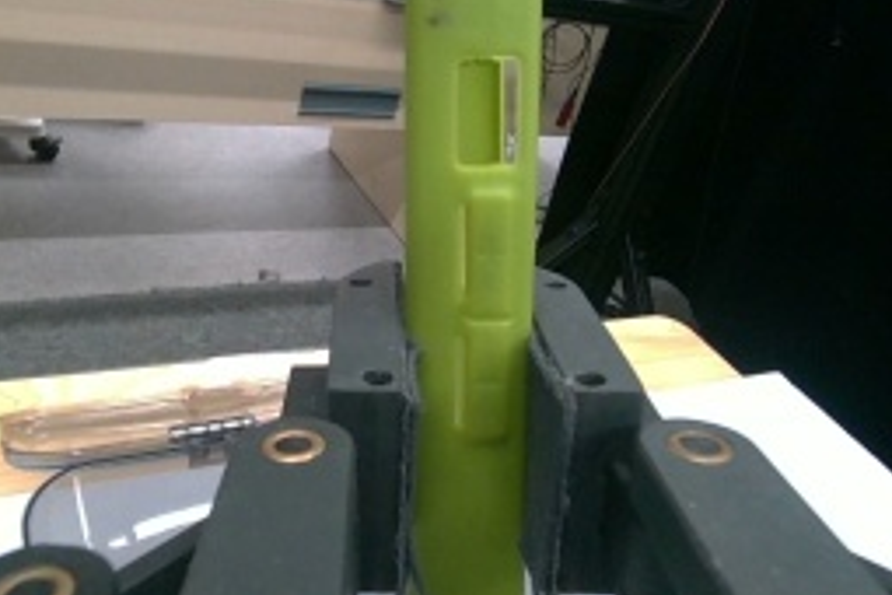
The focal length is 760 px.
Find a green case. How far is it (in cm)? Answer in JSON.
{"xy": [470, 215], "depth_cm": 8.8}
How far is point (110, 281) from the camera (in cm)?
148.3
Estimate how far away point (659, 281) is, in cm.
162.0
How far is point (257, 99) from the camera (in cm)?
142.7
